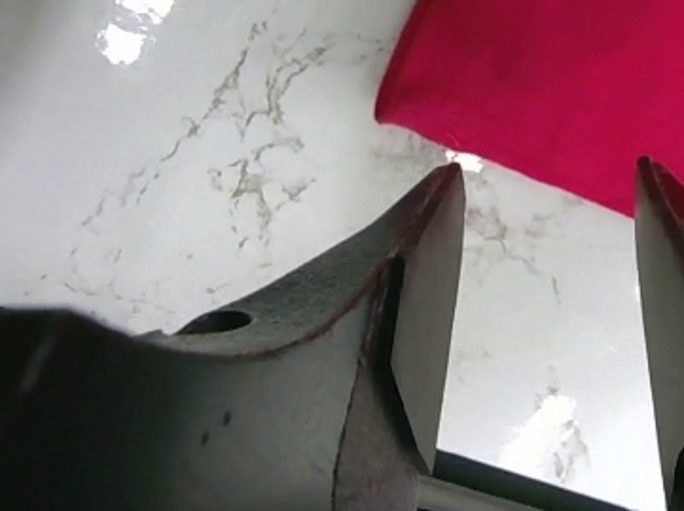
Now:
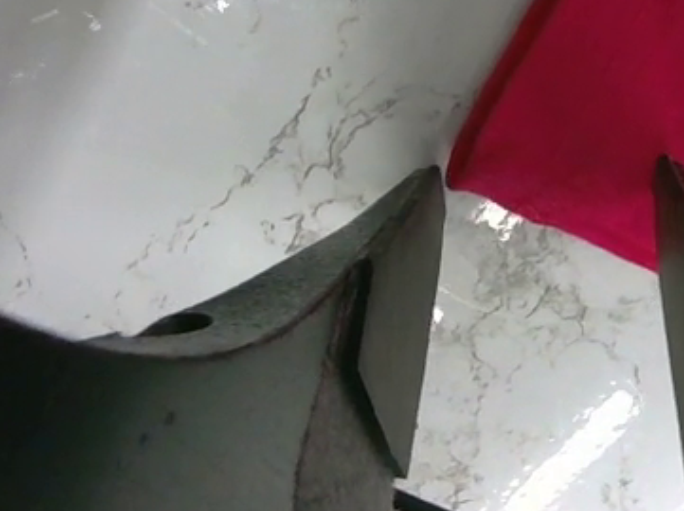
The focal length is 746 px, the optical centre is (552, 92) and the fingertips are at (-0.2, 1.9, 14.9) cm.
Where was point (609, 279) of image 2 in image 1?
[523, 198]
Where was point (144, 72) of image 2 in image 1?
[94, 38]
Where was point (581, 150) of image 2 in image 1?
[489, 81]
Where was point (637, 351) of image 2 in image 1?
[553, 263]
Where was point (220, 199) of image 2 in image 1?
[169, 151]
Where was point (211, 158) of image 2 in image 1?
[158, 112]
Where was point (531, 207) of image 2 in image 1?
[451, 135]
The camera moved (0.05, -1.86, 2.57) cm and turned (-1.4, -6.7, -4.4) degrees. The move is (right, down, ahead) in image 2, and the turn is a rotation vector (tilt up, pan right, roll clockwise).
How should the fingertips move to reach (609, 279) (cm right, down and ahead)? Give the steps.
In image 1: (523, 198)
Lens distortion: small
Corrected for the turn = (523, 198) rotated by (1.4, 6.7, 4.4) degrees = (603, 180)
Shift in y = 180 − 279 = -99 px
Pixels from centre = 180 − 92 = 88 px
Depth = (focal length × move down − pixels from centre × move ahead) ÷ shift = (746 × (-1.86) − 88 × 2.57) ÷ (-99) = (-1387.56 − 226.16) ÷ (-99) = -1613.72 ÷ (-99) = 16.3 cm
Right of the camera = (x − centre x) × depth ÷ focal length = (609 − 552) × 16.3 ÷ 746 = 1.2 cm
Down from the camera = (y − centre y) × depth ÷ focal length = (279 − 92) × 16.3 ÷ 746 = 4.1 cm
Offset = (right, down, depth) − fingertips = (1.2, 4.1, 16.3) − (-0.2, 1.9, 14.9) = (1.4, 2.2, 1.4) cm
Between the fingers? no
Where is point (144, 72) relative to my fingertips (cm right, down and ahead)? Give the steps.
In image 1: (94, 38)
Lens distortion: small
Corrected for the turn = (94, 38) rotated by (1.4, 6.7, 4.4) degrees = (211, -6)
Shift in y = -6 − 72 = -78 px
Pixels from centre = -6 − 92 = -98 px
Depth = (focal length × move down − pixels from centre × move ahead) ÷ shift = (746 × (-1.86) − (-98) × 2.57) ÷ (-78) = (-1387.56 − (-251.86)) ÷ (-78) = -1135.7 ÷ (-78) = 14.6 cm
Right of the camera = (x − centre x) × depth ÷ focal length = (144 − 552) × 14.6 ÷ 746 = -8.0 cm
Down from the camera = (y − centre y) × depth ÷ focal length = (72 − 92) × 14.6 ÷ 746 = -0.4 cm
Offset = (right, down, depth) − fingertips = (-8.0, -0.4, 14.6) − (-0.2, 1.9, 14.9) = (-7.8, -2.3, -0.3) cm
Between the fingers? no
